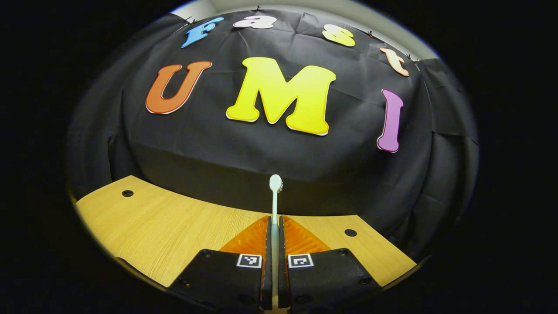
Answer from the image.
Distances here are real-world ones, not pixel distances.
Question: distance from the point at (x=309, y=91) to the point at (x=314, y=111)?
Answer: About 8.6 cm

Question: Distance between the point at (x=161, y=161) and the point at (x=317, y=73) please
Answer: About 68.1 cm

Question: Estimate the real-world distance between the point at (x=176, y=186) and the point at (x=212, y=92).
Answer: About 39.3 cm

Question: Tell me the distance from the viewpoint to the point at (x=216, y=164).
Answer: About 41.1 cm

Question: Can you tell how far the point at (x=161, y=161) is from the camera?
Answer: About 37.3 cm

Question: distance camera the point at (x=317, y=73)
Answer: About 40.9 cm

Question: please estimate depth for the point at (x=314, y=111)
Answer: About 43.3 cm

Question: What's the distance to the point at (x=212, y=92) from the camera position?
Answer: About 38.4 cm

